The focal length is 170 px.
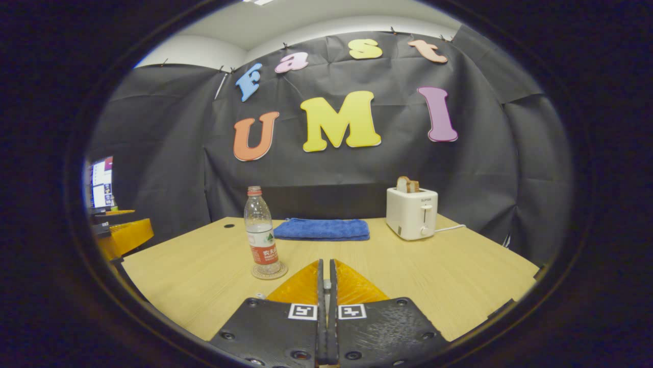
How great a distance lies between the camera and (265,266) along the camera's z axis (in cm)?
29.6

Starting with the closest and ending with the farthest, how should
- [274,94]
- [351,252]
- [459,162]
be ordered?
[351,252] < [459,162] < [274,94]

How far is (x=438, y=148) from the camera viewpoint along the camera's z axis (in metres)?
0.57

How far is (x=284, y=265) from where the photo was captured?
0.35 metres

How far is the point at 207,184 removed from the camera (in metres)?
0.83

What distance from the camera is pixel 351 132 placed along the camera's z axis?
685 mm

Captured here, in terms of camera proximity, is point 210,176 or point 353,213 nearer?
point 353,213

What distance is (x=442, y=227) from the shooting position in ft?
1.63

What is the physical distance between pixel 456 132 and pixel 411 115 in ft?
0.76

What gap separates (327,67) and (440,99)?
645 millimetres

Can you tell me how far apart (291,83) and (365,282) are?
105.2 centimetres

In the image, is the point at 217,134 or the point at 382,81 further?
the point at 217,134

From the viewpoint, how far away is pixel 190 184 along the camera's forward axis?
68.9 centimetres

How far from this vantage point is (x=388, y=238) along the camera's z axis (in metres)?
0.49

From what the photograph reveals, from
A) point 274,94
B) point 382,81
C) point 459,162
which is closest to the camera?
point 459,162

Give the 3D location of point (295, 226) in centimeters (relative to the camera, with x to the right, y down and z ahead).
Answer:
(-13.5, 16.7, 61.1)

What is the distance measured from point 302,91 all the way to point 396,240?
918 millimetres

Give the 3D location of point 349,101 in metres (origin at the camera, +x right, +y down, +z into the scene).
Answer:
(0.095, -0.466, 0.674)

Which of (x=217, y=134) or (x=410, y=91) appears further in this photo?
(x=217, y=134)

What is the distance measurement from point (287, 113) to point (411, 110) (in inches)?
24.26

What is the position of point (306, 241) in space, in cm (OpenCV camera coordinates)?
(-7.8, 20.3, 51.8)

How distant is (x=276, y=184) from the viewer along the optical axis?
30.35 inches

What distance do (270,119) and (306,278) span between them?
0.90 metres
